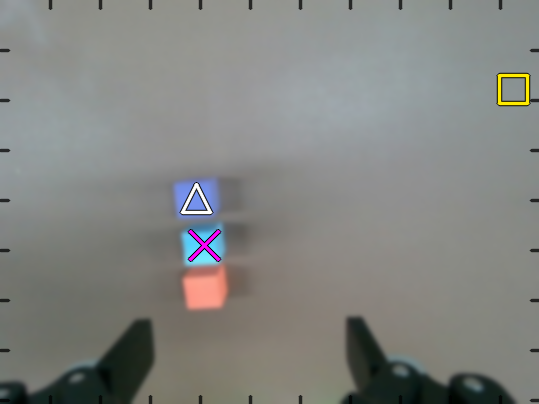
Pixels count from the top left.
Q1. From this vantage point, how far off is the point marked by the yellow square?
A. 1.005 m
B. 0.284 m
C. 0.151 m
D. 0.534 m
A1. D.

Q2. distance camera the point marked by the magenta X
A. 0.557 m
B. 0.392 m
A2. A.

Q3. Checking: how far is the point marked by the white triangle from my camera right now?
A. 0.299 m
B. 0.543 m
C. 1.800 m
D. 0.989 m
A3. B.

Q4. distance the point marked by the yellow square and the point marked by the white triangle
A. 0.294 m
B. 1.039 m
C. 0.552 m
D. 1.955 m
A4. C.

